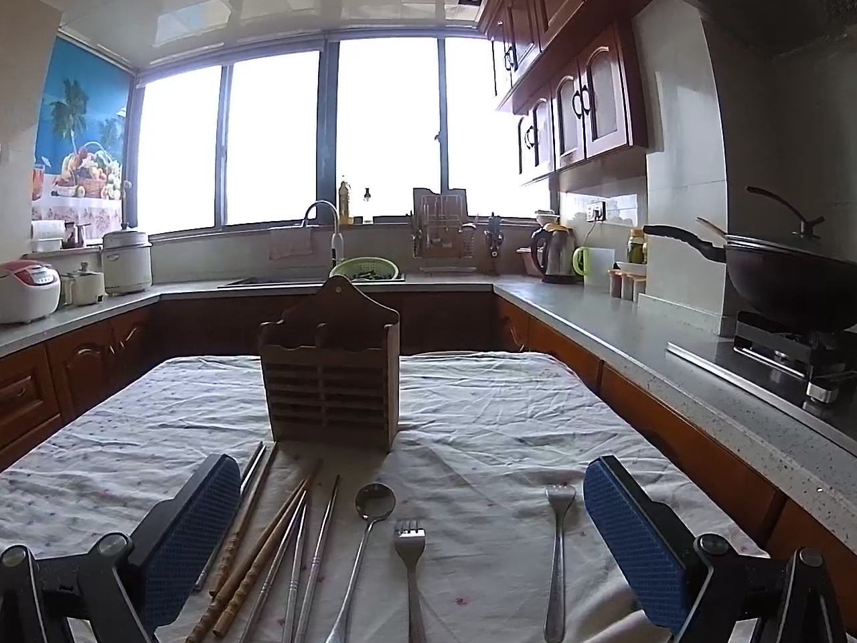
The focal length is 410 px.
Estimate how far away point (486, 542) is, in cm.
28.9
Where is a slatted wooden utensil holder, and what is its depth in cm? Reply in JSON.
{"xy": [328, 359], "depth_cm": 42.5}
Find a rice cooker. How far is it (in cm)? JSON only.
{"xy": [127, 250], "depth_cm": 155.5}
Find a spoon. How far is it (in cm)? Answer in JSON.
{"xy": [376, 502], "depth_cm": 33.2}
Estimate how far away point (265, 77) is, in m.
2.05
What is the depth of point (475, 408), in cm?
54.6
